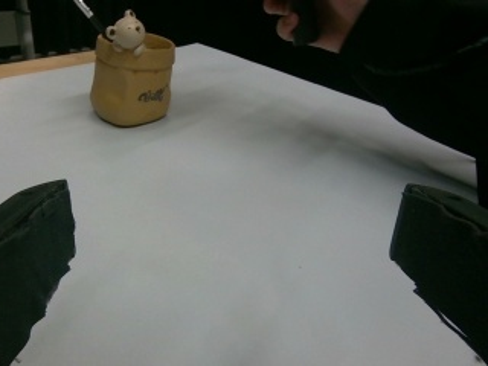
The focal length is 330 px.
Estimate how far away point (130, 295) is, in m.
0.18
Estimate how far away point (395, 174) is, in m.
0.35
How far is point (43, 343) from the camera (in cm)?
15.2
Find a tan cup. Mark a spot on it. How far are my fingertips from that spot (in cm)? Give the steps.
Where the fingertips would meet: pixel (231, 202), depth ≈ 11.2 cm
Tan cup: pixel (130, 93), depth ≈ 31.5 cm
Forward = object depth − fingertip depth = 31.5 − 11.2 = 20.3 cm
Right of the fingertips ≈ -7.7 cm
Down from the fingertips ≈ -9.1 cm
Total distance = √(forward² + right² + down²) = √(20.3² + (-7.7)² + (-9.1)²) = 23.5 cm
